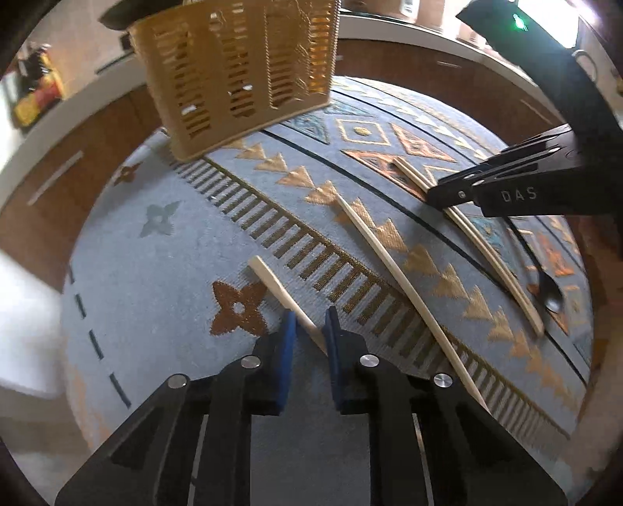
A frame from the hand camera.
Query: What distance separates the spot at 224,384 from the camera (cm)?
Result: About 6.4 centimetres.
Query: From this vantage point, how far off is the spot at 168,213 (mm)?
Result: About 160 millimetres.
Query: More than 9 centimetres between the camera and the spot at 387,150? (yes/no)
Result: Yes
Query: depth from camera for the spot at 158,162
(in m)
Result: Maybe 0.190 metres.
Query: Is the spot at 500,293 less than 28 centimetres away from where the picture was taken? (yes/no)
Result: Yes
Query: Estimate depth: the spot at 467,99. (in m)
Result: It's about 0.620 metres away.
